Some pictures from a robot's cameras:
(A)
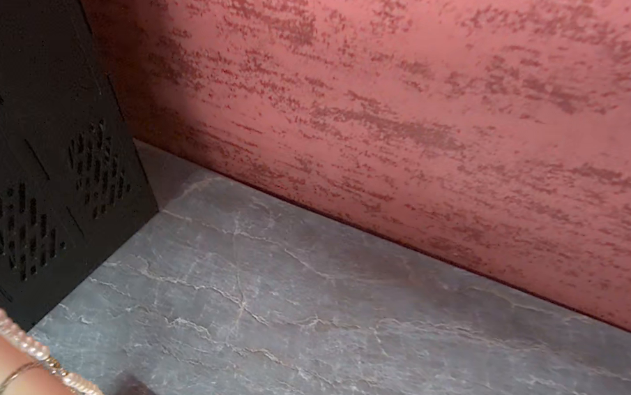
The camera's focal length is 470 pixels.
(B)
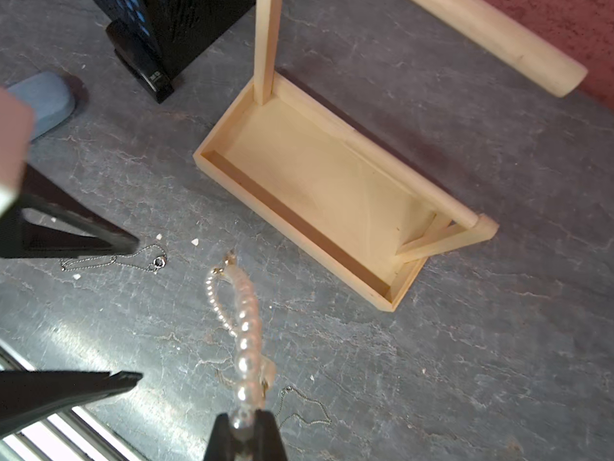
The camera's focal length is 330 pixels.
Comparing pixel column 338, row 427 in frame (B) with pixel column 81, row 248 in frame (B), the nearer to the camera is pixel column 81, row 248 in frame (B).
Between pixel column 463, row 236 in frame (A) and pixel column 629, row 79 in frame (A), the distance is 0.176 meters.
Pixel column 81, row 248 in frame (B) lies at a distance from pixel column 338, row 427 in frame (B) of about 0.361 meters.
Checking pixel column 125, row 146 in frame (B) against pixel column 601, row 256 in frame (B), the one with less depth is pixel column 125, row 146 in frame (B).
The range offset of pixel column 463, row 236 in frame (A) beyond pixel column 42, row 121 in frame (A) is 0.115 meters.
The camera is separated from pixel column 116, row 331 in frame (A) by 0.411 meters.
